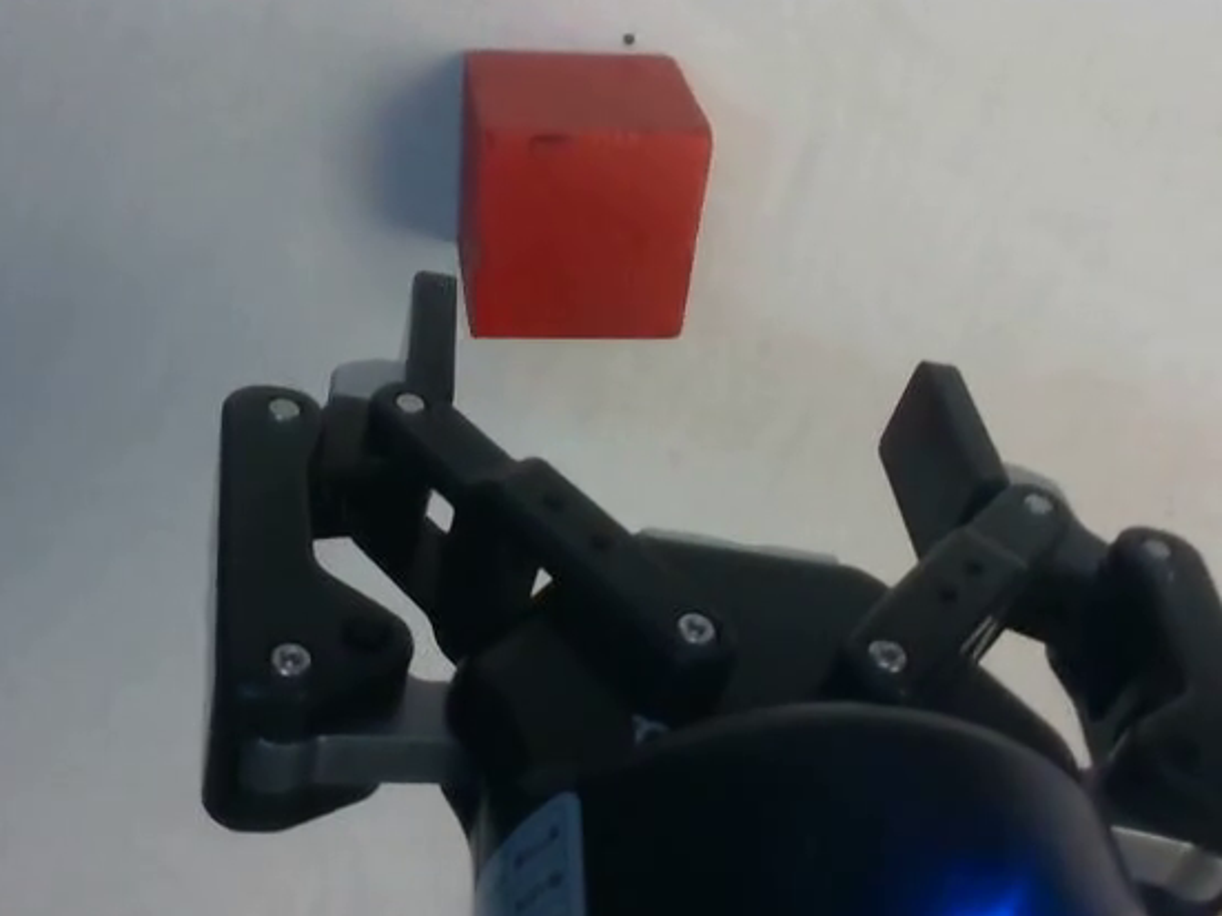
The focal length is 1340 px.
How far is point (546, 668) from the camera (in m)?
0.145
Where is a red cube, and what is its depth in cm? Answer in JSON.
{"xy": [584, 145], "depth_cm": 28.2}
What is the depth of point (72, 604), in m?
0.407
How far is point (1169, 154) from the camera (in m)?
0.350
